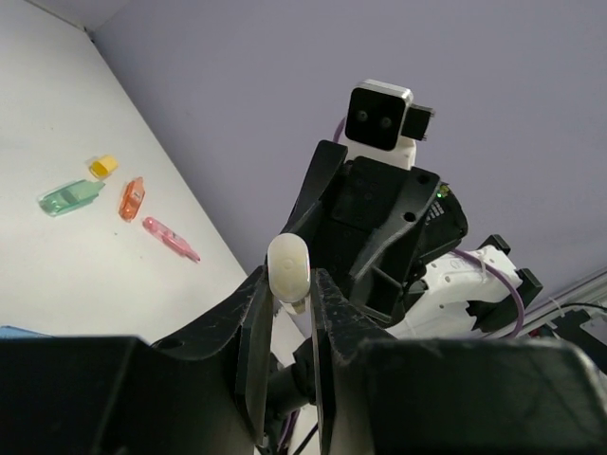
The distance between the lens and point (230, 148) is 813 mm.
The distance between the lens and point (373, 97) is 260 mm.
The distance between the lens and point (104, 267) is 419 mm.
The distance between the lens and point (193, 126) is 813 mm.
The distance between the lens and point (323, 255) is 244 mm.
